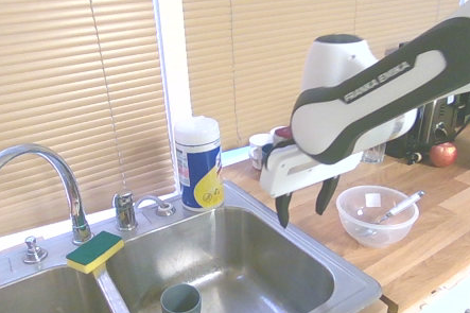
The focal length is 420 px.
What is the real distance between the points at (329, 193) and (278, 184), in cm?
14.9
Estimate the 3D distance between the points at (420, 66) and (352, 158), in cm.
35.4
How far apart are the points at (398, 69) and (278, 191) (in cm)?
31.7
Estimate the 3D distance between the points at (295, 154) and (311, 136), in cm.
14.8
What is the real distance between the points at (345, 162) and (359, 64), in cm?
22.1
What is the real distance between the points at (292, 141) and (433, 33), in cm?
29.9
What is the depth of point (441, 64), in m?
0.39
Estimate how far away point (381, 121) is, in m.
0.46
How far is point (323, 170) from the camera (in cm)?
72.1
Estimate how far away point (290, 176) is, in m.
0.69
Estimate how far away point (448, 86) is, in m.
0.40
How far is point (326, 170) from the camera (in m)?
0.72
